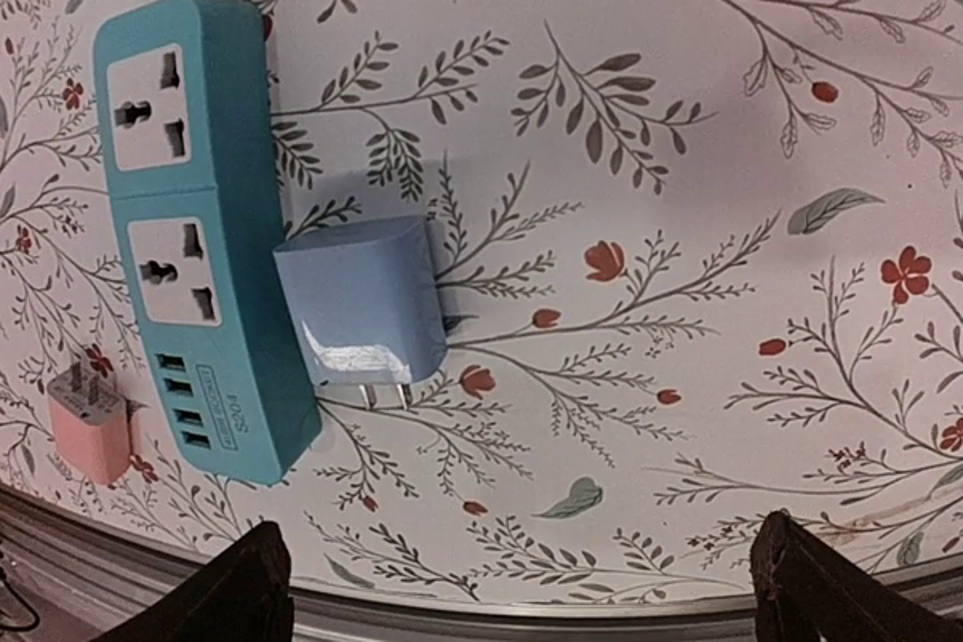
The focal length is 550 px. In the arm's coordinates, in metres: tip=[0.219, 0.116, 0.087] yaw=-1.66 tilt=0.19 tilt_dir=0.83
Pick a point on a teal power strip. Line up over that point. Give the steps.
Teal power strip: at (183, 106)
Where the gripper would land: (556, 365)
Offset right in the picture ≈ -0.098 m
Offset up in the picture ≈ 0.087 m
Picture right, in the arm's axes = (cos(yaw), sin(yaw)) = (cos(-1.66), sin(-1.66)) = (-0.089, -0.996)
Picture up, in the arm's axes = (-sin(yaw), cos(yaw)) = (0.996, -0.089)
Move = offset right × picture right + offset up × picture up = -0.098 × (-0.089, -0.996) + 0.087 × (0.996, -0.089) = (0.095, 0.090) m
New position = tip + move = (0.219, 0.116) + (0.095, 0.090) = (0.314, 0.206) m
Length of the move = √(0.095² + 0.090²) = 0.131 m
Lined up already (within 0.02 m)? 0.131 ≥ 0.02, so no
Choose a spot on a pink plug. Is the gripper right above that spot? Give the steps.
Pink plug: at (87, 410)
Where the gripper would land: (556, 365)
Offset right in the picture ≈ -0.208 m
Offset up in the picture ≈ -0.034 m
Picture right, in the arm's axes = (cos(yaw), sin(yaw)) = (cos(-1.66), sin(-1.66)) = (-0.089, -0.996)
Picture up, in the arm's axes = (-sin(yaw), cos(yaw)) = (0.996, -0.089)
Move = offset right × picture right + offset up × picture up = -0.208 × (-0.089, -0.996) + (-0.034) × (0.996, -0.089) = (-0.015, 0.210) m
New position = tip + move = (0.219, 0.116) + (-0.015, 0.210) = (0.204, 0.326) m
Length of the move = √((-0.015)² + 0.210²) = 0.211 m
Lined up (within 0.02 m)? 0.211 ≥ 0.02, so no
